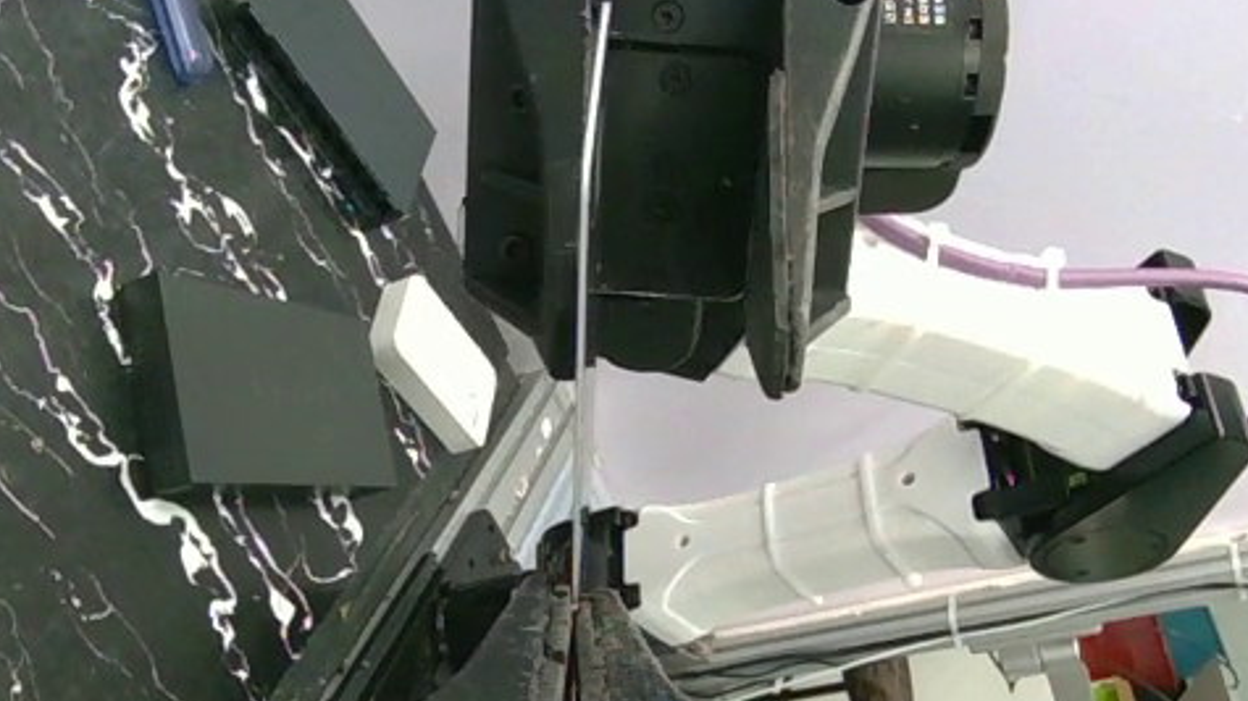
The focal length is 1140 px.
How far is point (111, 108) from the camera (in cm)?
54.8
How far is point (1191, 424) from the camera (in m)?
0.434
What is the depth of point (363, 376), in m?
0.640
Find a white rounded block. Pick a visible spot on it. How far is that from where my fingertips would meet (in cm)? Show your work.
Where the fingertips would meet: pixel (568, 595), depth ≈ 14.9 cm
White rounded block: pixel (434, 358), depth ≈ 72.6 cm
Forward = object depth − fingertip depth = 72.6 − 14.9 = 57.7 cm
Right of the fingertips ≈ -9.4 cm
Down from the fingertips ≈ -8.2 cm
Total distance = √(forward² + right² + down²) = √(57.7² + (-9.4)² + (-8.2)²) = 59.0 cm
